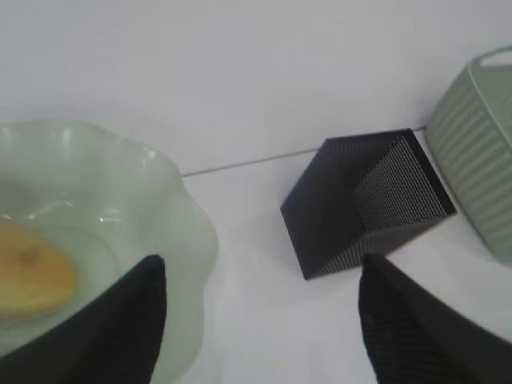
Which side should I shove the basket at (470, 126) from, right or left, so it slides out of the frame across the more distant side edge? Right
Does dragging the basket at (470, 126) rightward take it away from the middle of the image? Yes
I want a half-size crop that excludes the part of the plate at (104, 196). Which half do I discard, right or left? Left
